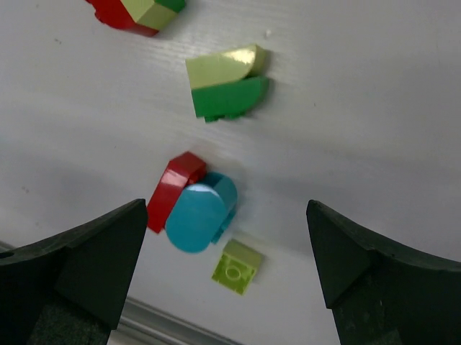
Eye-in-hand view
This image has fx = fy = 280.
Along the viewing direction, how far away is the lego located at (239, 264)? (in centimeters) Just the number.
22.9
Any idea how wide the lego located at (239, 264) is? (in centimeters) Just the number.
3.1
